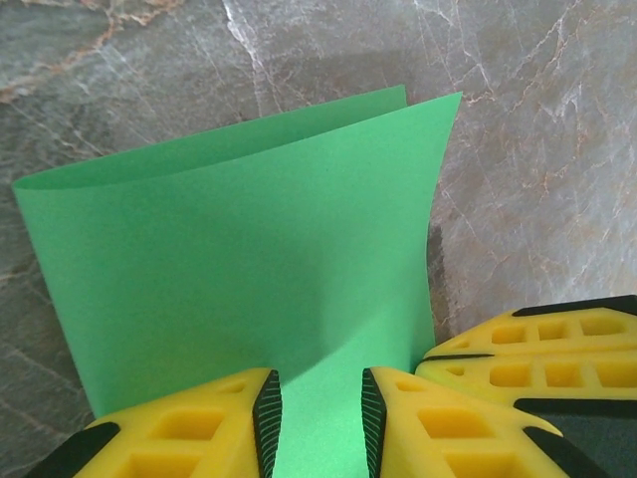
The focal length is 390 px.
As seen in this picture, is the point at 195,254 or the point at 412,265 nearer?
the point at 195,254

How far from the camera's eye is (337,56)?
0.295ft

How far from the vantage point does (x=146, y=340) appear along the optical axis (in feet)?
0.234

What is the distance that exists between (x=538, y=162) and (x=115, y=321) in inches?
6.24

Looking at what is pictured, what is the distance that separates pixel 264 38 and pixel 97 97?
34 mm

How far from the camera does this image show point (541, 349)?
11.0 centimetres

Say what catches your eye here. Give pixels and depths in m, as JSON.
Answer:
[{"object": "paper", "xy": [249, 269], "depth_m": 0.082}]

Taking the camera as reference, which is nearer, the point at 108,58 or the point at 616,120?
the point at 108,58

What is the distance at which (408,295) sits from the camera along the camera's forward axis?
11.8 centimetres

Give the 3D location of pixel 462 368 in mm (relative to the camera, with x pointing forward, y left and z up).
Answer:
(113, -43, -37)

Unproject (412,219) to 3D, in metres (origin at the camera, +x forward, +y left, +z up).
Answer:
(0.112, -0.028, 0.006)

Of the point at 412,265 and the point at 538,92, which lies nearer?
the point at 412,265

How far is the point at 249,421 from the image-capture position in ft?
0.219

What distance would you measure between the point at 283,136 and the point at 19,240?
0.051 metres

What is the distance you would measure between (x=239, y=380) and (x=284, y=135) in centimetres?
5.2

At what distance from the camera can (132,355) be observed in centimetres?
7.0

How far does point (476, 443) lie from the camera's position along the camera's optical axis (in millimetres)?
58

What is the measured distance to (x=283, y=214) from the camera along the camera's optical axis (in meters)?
0.084
